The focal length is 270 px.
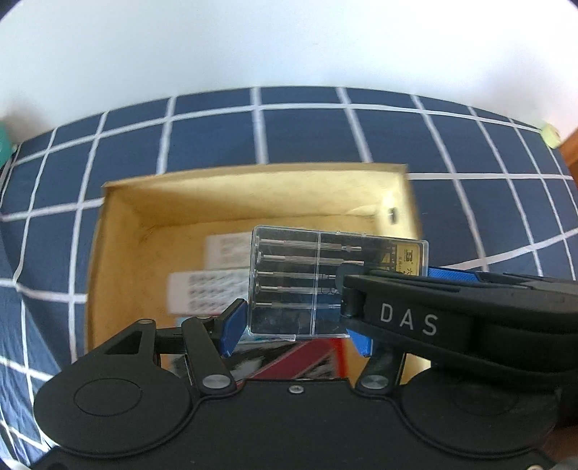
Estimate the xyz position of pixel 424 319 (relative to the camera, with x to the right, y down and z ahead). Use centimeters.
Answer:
(3.8, 2.3, 7.0)

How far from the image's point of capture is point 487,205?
0.367 m

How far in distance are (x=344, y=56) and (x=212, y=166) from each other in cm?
28.5

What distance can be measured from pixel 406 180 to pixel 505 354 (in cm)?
22.1

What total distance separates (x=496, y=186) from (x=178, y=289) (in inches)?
20.66

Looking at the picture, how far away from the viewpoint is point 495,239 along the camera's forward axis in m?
0.348

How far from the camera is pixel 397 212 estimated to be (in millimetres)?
273

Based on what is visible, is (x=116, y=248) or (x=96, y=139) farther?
(x=96, y=139)

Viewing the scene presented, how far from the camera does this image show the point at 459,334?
0.060 metres

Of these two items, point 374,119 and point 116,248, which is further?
point 374,119

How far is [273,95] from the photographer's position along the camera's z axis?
41.7 cm

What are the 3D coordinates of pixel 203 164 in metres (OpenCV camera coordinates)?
(-0.131, -0.109, 0.365)

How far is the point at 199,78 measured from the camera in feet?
1.271

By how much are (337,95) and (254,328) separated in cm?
42.2

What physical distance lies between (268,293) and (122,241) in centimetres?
21.3

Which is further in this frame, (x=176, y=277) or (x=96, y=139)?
(x=96, y=139)

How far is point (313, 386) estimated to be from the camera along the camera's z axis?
0.061 metres

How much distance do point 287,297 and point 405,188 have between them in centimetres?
16.3

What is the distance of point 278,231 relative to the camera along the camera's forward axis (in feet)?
0.540

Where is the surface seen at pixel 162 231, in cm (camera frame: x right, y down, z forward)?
(-17.2, -1.1, 32.4)

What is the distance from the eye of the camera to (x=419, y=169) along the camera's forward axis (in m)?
0.381

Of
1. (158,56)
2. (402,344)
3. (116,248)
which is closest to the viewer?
(402,344)

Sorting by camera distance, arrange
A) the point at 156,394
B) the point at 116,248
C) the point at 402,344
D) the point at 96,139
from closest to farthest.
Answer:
the point at 156,394 < the point at 402,344 < the point at 116,248 < the point at 96,139
